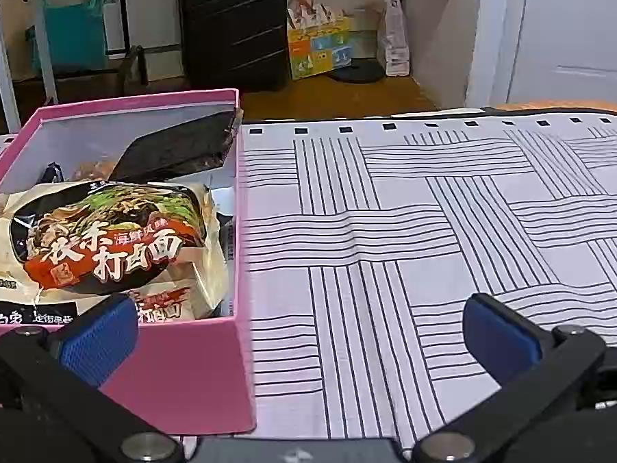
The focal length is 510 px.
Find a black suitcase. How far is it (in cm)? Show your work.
Position in the image: (231, 10)
Edges: (179, 13), (288, 11)
Size in pixels = √((288 - 179)² + (13 - 11)²) = 109 px
Physical size ≈ 35.3 cm
Distance from the camera = focal length · physical size / size in pixels = 510 · 35.3 / 109 = 165.2 cm
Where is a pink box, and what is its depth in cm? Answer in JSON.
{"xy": [179, 373], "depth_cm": 24.8}
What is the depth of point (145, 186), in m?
0.32
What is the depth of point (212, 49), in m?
1.63
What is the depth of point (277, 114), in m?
1.64
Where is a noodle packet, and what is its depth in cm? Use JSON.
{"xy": [111, 250], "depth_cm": 26.7}
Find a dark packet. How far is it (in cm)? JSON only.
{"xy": [179, 151], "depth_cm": 37.8}
